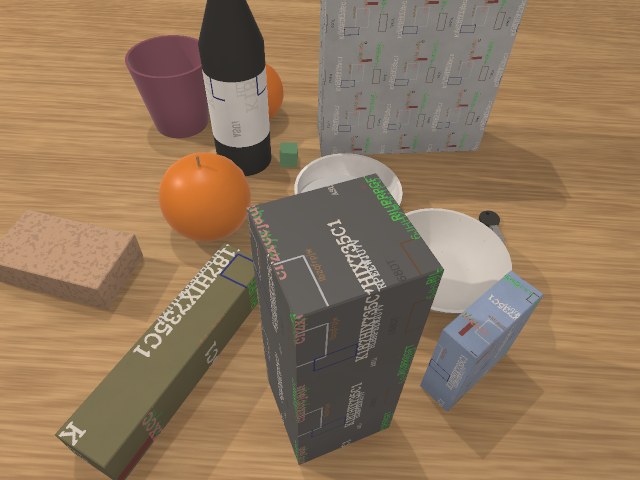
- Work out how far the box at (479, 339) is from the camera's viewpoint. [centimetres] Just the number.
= 32.4
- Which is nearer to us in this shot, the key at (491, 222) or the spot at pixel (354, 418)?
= spot at pixel (354, 418)
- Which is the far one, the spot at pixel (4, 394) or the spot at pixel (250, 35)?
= spot at pixel (250, 35)
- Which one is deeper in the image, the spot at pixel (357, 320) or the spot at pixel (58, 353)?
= spot at pixel (58, 353)
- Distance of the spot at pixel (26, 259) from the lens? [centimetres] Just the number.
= 42.7
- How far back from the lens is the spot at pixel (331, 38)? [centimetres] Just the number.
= 46.5
